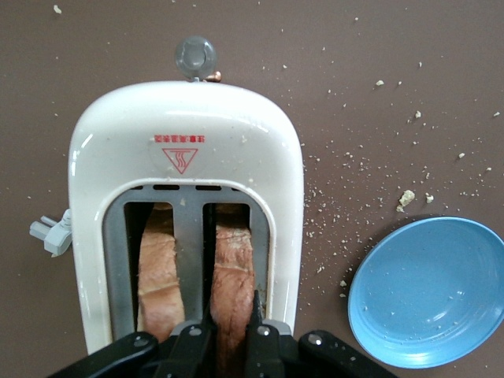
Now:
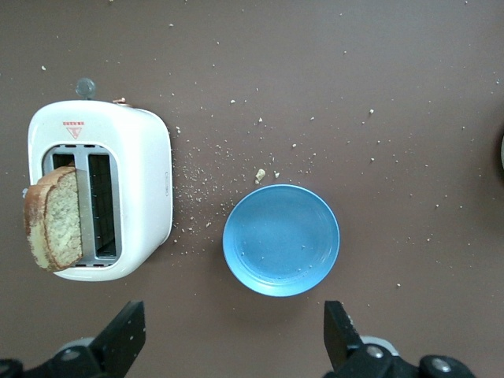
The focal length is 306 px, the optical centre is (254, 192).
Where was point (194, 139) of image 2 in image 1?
[312, 143]
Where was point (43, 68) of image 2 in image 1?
[57, 9]
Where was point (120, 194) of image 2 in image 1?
[271, 287]
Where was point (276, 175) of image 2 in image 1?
[429, 199]
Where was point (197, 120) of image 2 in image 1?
[320, 112]
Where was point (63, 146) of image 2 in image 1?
[150, 187]
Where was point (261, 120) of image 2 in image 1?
[418, 114]
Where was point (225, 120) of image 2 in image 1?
[364, 112]
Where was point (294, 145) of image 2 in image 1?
[461, 154]
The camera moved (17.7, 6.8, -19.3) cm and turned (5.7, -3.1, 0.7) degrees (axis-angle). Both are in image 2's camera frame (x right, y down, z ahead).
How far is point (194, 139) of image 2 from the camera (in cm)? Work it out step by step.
Same point in image 1: (312, 143)
Lens distortion: small
Without the rotation = (312, 143) rotated by (-5.7, 3.1, -0.7) degrees = (328, 173)
Shift in x = 328 - 194 = 134 px
Pixels from centre = 328 - 254 = 74 px
Depth = (focal length * move right - pixels from centre * move ahead) / shift = (306 * 17.7 - 74 * (-19.3)) / 134 = (5416.2 - (-1428.2)) / 134 = 6844.4 / 134 = 51.1 cm
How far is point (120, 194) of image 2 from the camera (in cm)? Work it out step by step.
Same point in image 1: (271, 287)
Lens distortion: small
Without the rotation = (271, 287) rotated by (-5.7, 3.1, -0.7) degrees = (290, 322)
Shift in x = 290 - 120 = 170 px
Pixels from centre = 290 - 254 = 36 px
Depth = (focal length * move right - pixels from centre * move ahead) / shift = (306 * 17.7 - 36 * (-19.3)) / 170 = (5416.2 - (-694.8)) / 170 = 6111 / 170 = 35.9 cm
